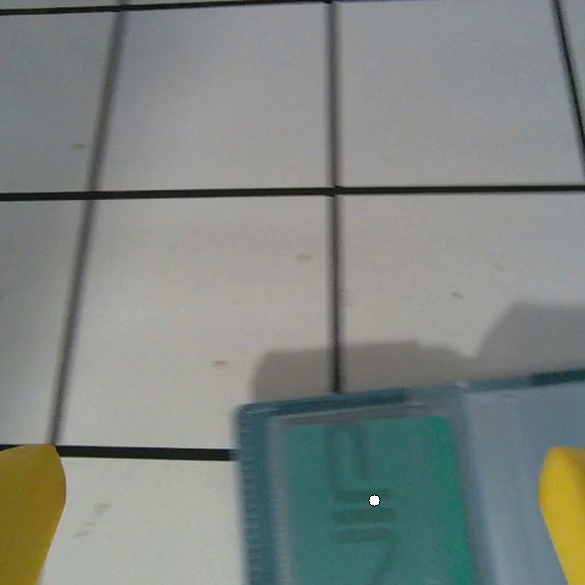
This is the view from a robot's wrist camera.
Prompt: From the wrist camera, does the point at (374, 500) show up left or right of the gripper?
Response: right

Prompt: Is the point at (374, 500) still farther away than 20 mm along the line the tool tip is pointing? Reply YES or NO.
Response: YES

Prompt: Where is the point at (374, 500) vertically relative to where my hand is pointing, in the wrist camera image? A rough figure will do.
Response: down by 55 mm

